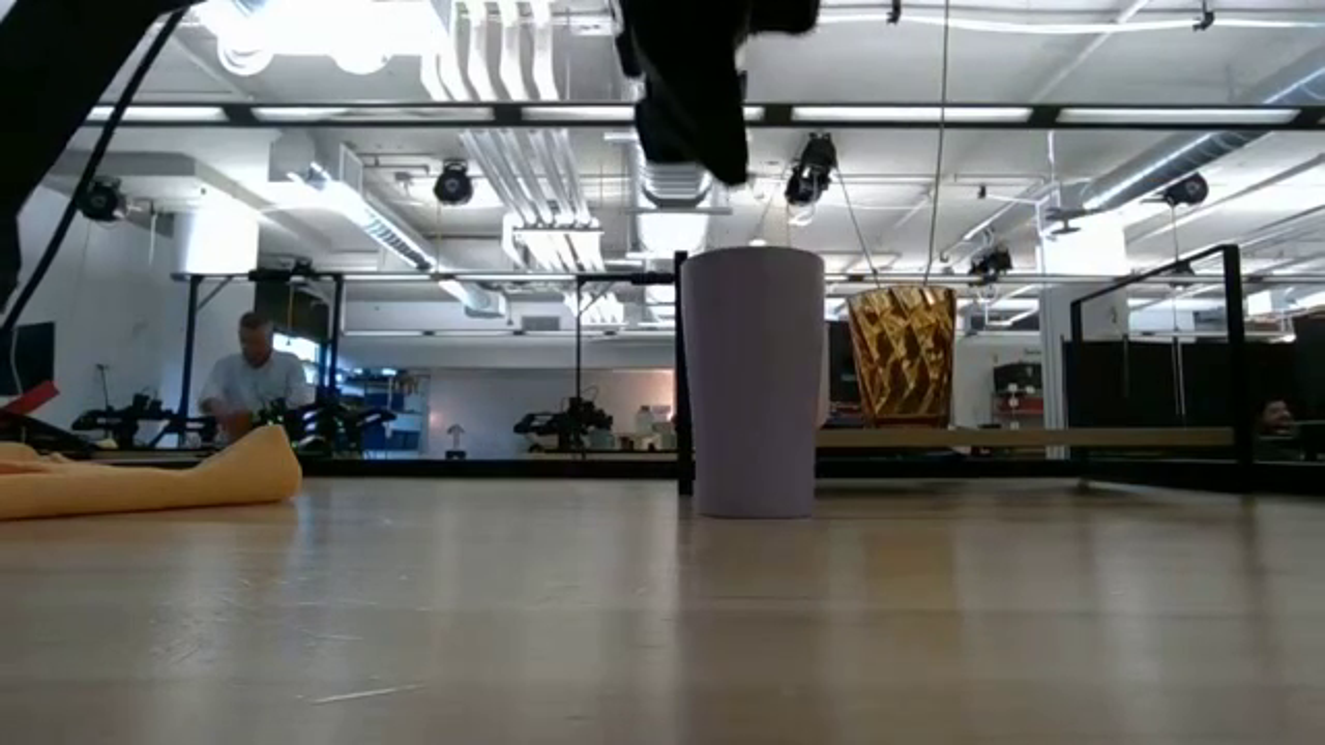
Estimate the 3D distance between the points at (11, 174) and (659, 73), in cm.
37.4
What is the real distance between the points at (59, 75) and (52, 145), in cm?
4.2
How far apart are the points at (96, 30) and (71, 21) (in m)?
0.013
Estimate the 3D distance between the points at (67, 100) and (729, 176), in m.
0.383
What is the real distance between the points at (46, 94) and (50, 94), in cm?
0.2
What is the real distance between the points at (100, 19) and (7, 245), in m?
0.143
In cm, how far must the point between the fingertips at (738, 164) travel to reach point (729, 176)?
0.8
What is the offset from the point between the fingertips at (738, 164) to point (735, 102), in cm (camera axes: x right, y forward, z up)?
-0.2, -1.0, 2.6
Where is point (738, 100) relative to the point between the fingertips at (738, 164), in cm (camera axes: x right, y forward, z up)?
-0.1, -1.0, 2.7
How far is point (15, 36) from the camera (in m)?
0.366
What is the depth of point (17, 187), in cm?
38.9
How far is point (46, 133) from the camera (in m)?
0.387
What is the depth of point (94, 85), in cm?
39.6
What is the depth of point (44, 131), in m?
0.386
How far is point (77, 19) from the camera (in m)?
0.370
